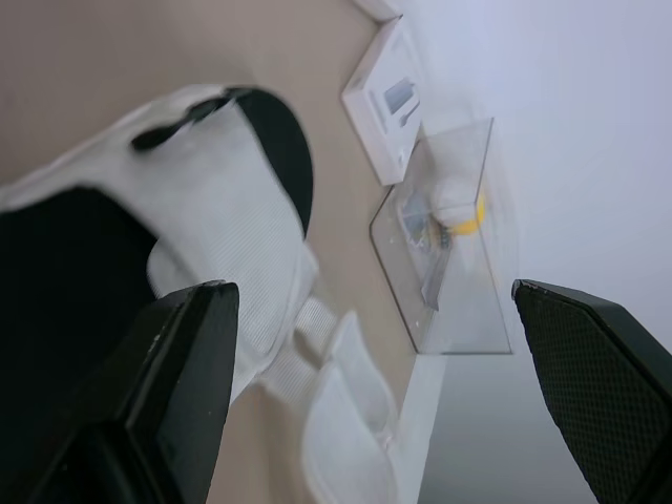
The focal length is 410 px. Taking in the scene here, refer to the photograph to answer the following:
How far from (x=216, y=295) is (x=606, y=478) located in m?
0.077

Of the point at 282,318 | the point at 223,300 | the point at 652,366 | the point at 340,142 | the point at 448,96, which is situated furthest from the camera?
the point at 448,96

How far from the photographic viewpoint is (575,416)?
77 millimetres

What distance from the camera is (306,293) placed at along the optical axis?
23.4cm

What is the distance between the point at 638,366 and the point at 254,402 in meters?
0.180

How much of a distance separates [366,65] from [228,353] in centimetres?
34.3

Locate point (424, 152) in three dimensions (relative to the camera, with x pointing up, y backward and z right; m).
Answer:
(0.119, -0.489, 0.102)

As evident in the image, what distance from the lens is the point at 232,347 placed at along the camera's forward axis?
93 millimetres

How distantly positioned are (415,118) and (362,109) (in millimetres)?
119

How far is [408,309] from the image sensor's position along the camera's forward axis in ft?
1.366

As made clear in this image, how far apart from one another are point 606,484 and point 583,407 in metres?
0.012

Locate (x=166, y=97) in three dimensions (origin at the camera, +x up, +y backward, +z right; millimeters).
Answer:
(70, -183, -78)

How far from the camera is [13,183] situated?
13.1 centimetres

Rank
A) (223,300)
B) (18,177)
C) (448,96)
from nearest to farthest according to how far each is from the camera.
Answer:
(223,300)
(18,177)
(448,96)

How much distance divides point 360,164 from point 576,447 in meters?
0.322

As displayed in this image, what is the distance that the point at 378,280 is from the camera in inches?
14.87

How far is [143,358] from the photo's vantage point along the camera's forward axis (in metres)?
0.061

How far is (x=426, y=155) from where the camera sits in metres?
0.487

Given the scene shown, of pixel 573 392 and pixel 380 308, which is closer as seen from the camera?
pixel 573 392

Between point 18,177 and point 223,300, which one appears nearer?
point 223,300

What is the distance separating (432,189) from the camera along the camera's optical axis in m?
0.447

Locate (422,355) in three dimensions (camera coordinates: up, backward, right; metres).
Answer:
(-0.110, -0.434, 0.088)

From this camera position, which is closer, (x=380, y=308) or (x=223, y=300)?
(x=223, y=300)
